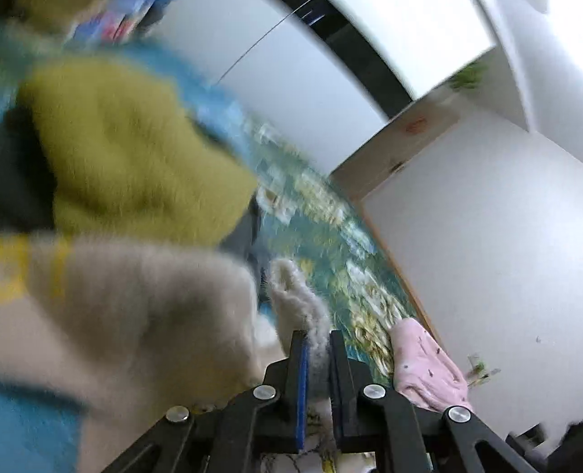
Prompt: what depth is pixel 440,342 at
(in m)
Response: about 1.914 meters

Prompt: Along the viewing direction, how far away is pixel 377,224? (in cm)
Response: about 301.3 centimeters

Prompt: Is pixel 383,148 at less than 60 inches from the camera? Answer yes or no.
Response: no

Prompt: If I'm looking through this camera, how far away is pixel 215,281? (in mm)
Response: about 141 millimeters

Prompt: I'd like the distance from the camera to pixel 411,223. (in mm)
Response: about 2673 millimeters

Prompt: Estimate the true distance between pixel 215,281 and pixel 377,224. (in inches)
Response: about 119.8 inches

